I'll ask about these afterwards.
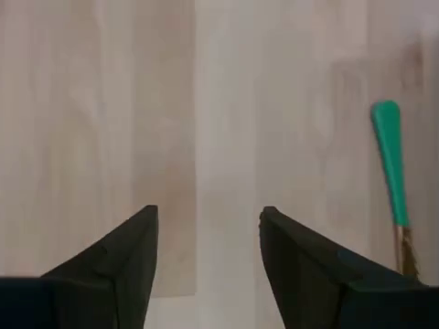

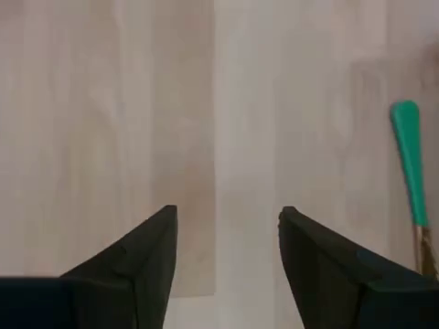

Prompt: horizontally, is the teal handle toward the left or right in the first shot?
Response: right

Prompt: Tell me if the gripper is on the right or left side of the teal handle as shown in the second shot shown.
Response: left

